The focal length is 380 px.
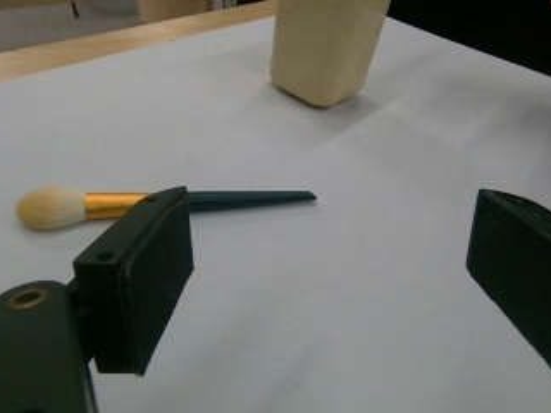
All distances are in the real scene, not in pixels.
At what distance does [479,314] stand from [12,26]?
99.68 inches

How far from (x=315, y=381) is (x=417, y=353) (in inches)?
2.37

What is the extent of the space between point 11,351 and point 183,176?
8.80 inches

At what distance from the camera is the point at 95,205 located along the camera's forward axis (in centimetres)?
22.8

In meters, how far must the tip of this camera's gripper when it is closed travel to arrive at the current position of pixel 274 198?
0.152

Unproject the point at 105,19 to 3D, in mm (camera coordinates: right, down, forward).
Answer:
(-993, -1097, 2230)

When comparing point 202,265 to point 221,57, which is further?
point 221,57

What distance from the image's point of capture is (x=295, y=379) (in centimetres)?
18.0

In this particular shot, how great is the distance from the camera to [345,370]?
0.186 meters

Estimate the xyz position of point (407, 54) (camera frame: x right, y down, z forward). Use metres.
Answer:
(0.188, -0.217, 0.522)

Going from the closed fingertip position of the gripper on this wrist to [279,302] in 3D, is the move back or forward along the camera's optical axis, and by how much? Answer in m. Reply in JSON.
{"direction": "forward", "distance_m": 0.099}

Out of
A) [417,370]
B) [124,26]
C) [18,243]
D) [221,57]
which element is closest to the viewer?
[417,370]

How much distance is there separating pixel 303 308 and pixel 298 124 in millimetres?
194

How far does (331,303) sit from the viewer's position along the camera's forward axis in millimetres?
213

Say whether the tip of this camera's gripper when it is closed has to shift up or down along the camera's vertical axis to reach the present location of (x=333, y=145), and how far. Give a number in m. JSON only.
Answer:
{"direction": "up", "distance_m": 0.056}

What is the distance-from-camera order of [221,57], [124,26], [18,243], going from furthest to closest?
1. [124,26]
2. [221,57]
3. [18,243]

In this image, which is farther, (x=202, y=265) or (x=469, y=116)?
(x=469, y=116)

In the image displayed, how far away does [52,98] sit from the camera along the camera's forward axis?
325mm

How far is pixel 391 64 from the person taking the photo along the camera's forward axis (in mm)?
485

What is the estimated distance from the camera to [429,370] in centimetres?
19.2

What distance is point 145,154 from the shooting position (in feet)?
0.945

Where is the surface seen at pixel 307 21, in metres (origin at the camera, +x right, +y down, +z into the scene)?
(0.028, -0.162, 0.326)

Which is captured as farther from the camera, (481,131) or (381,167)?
(481,131)

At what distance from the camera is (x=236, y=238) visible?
239 mm

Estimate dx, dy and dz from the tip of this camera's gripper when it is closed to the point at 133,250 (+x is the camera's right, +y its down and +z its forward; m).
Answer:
(-0.043, 0.007, -0.035)

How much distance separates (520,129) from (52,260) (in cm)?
45.9

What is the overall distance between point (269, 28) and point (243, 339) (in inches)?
17.84
